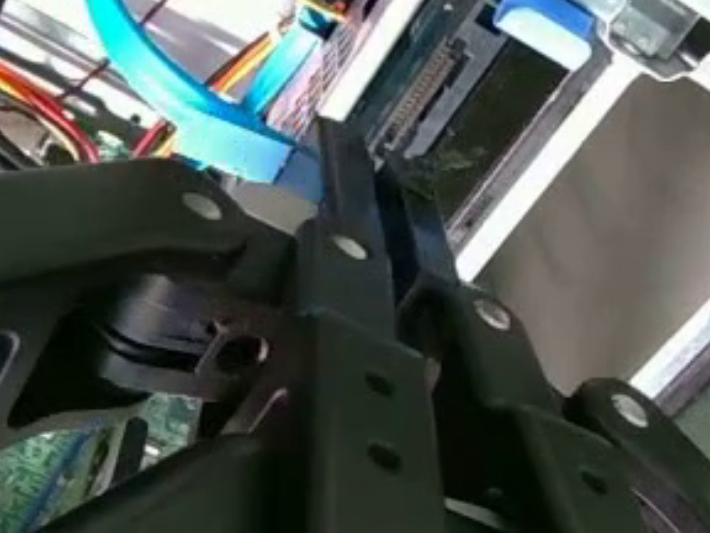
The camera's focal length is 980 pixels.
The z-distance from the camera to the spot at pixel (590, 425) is 115 mm.
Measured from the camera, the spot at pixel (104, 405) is 111 mm away.
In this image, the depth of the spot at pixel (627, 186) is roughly 282 mm.
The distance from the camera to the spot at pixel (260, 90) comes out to 258 mm.
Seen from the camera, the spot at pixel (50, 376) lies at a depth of 105 mm.
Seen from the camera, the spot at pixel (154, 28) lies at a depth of 327 mm.
